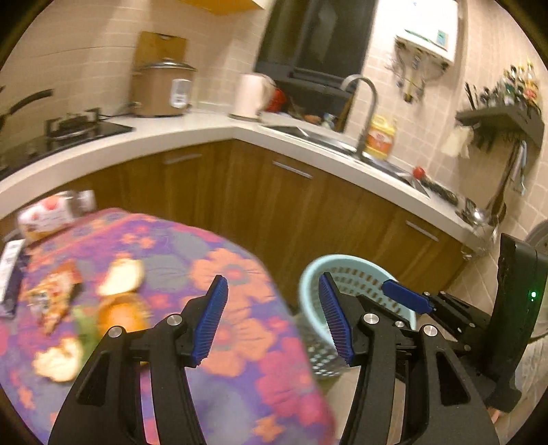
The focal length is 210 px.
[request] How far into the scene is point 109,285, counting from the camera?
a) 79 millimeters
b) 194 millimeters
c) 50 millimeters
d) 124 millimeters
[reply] b
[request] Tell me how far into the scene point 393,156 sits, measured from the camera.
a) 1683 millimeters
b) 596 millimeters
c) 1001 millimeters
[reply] c
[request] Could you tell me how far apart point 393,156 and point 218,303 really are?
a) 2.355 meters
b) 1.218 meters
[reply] b
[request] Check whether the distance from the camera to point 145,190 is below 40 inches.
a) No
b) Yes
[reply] b
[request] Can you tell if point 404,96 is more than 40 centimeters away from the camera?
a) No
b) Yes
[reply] b
